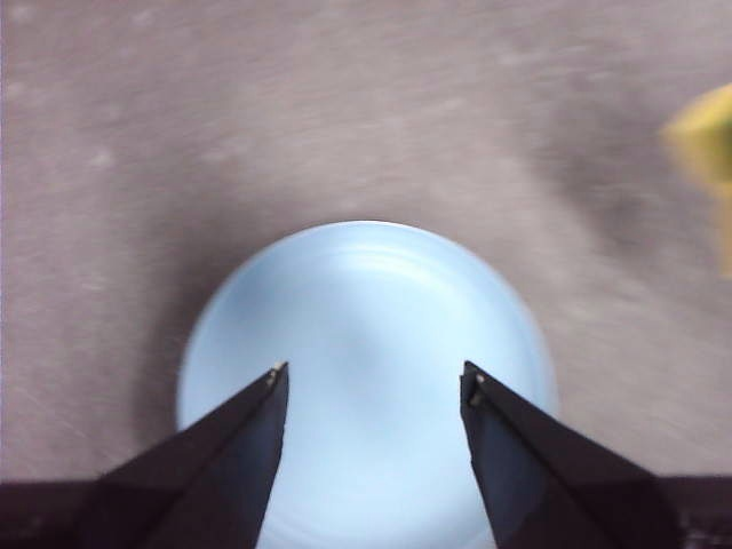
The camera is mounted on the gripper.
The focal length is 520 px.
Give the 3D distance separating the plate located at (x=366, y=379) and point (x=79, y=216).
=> about 20.0 cm
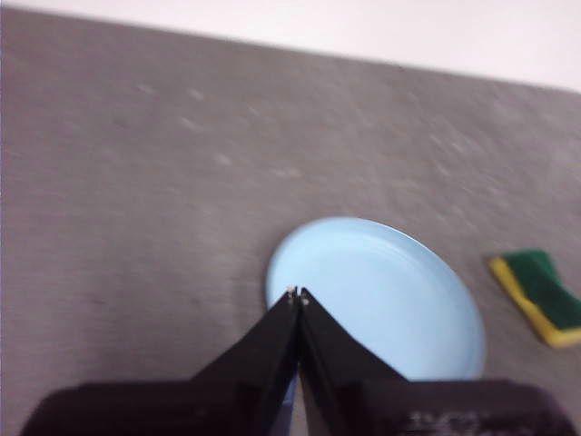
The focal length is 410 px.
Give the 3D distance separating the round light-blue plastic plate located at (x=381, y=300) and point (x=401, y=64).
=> about 59.2 cm
